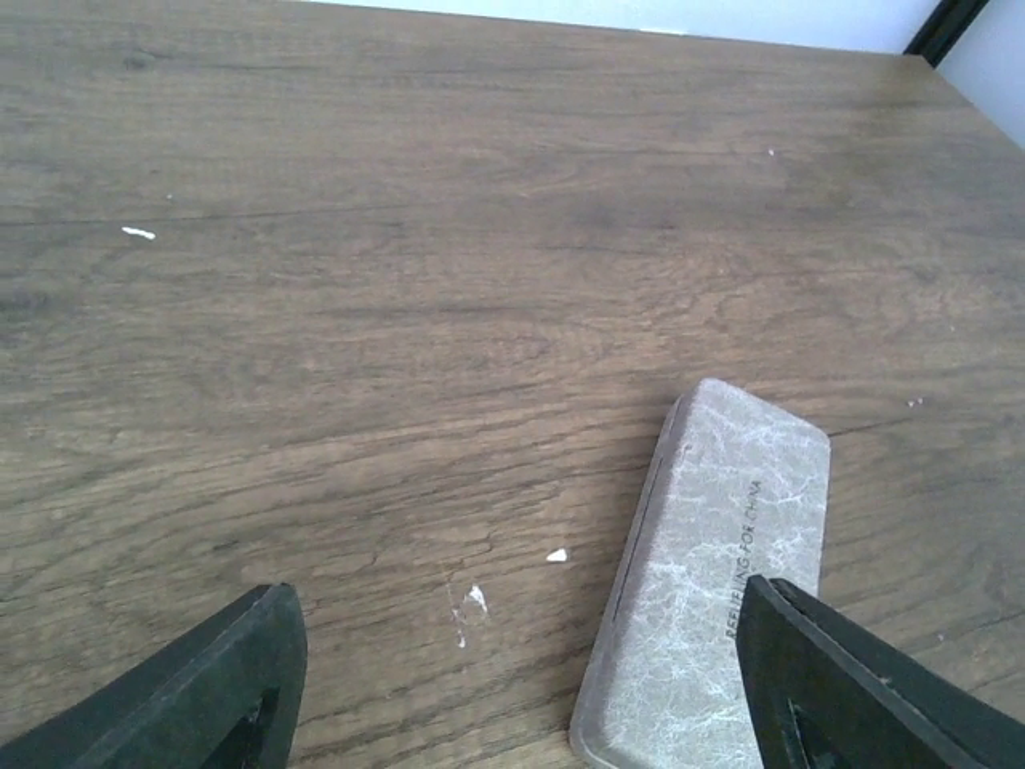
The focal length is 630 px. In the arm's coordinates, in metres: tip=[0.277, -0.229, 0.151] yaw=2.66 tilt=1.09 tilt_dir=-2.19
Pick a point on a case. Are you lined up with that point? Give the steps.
Case: at (713, 575)
Going straight down, the gripper lands at: (422, 744)
Offset right in the image ≈ 0.096 m
Offset up in the image ≈ 0.051 m
Image right, in the arm's axes = (cos(yaw), sin(yaw)) = (cos(2.66), sin(2.66)) = (-0.886, 0.463)
Image up, in the arm's axes = (-sin(yaw), cos(yaw)) = (-0.463, -0.886)
Move = offset right * image right + offset up * image up = 0.096 * (-0.886, 0.463) + 0.051 * (-0.463, -0.886) = (-0.109, -0.001) m
Goal = tip + move = (0.277, -0.229) + (-0.109, -0.001) = (0.168, -0.230) m
Distance to move = sqrt((-0.109)^2 + (-0.001)^2) = 0.109 m
Lined up (within 0.02 m)? 0.109 >= 0.02, so no
